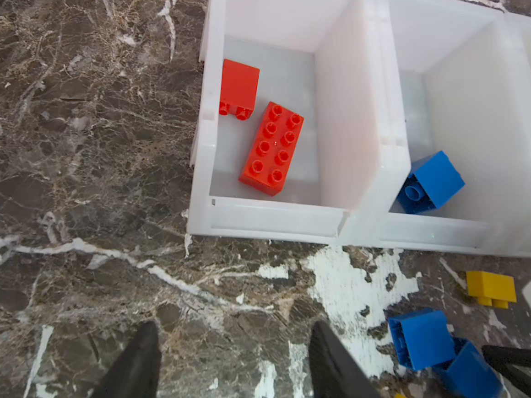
Q: Using the blue brick at 419,331 as the anchor, which vertical direction in the image is the small red lego at 264,173? Choose up or down.
(A) down
(B) up
A: B
Q: Does the blue brick at 419,331 measure wider than 7 cm?
(A) Yes
(B) No
A: B
Q: Considering the gripper fingers open to 1 cm, is the small red lego at 264,173 narrow enough to fit between them?
(A) No
(B) Yes
A: A
Q: Which way across the photo must the small red lego at 264,173 be dragged so that it reaches the blue brick at 419,331? Choose right or left.
(A) right
(B) left
A: A
